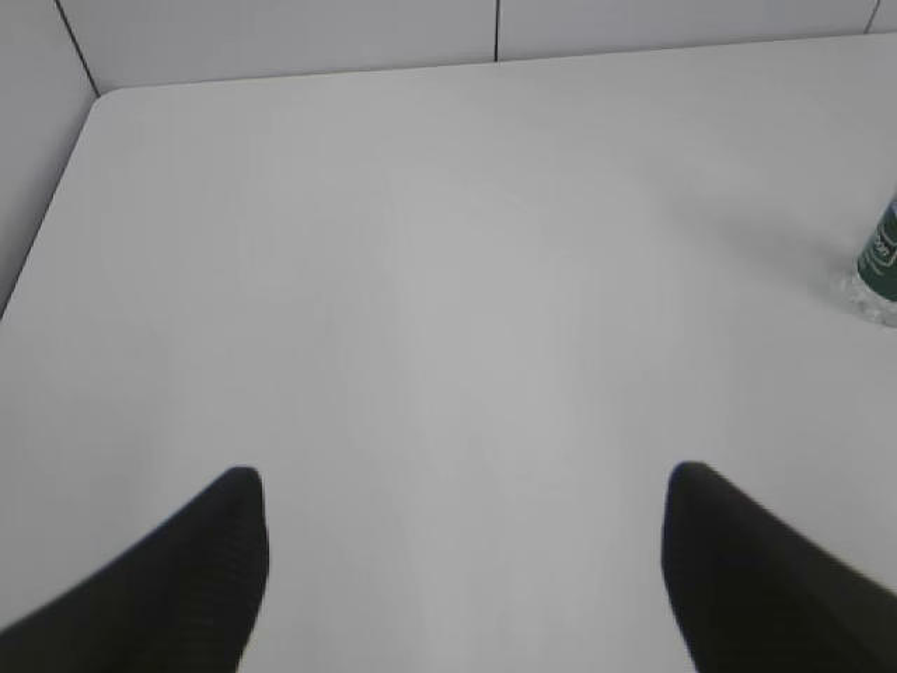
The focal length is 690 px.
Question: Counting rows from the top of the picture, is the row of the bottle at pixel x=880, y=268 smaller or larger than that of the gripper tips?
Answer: smaller

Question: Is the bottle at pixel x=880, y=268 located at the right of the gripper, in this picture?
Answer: yep

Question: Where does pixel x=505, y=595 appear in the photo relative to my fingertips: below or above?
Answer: below

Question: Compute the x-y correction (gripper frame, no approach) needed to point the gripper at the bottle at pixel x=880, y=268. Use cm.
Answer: 27.3 cm right and 5.8 cm down

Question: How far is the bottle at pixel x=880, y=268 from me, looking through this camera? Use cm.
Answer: 44.7 cm

